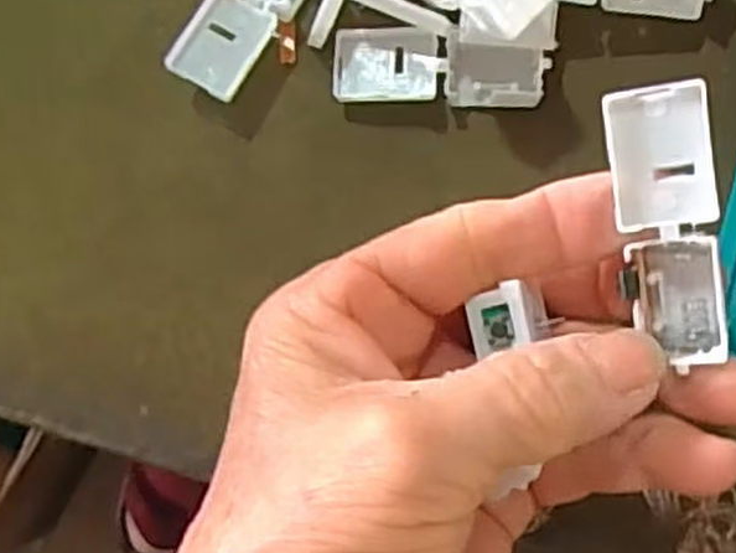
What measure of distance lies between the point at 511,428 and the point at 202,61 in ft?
0.447

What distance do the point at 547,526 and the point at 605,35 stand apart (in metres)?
0.134

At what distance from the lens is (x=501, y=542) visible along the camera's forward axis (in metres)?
0.204

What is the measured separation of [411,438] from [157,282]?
4.61 inches

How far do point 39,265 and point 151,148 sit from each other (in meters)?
0.044

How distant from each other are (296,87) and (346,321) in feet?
0.317

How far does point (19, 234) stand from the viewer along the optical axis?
0.840 ft

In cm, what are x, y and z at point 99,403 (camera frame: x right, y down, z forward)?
(-7.1, 3.4, 24.9)

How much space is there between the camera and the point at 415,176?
0.838ft

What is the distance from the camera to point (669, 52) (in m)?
0.258

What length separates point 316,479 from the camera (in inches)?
6.33

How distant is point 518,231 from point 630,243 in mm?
22

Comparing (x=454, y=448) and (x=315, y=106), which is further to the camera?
(x=315, y=106)

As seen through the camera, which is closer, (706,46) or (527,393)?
(527,393)

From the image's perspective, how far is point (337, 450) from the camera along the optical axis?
0.163 m

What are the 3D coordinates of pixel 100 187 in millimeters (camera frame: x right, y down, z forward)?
(-72, -24, 256)

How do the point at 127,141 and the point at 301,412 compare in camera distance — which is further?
the point at 127,141

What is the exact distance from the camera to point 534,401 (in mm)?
167

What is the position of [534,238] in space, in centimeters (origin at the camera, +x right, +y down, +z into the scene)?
(3.4, -0.8, 19.0)

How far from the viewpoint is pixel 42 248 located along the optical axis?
0.837 ft

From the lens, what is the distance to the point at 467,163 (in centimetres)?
25.6
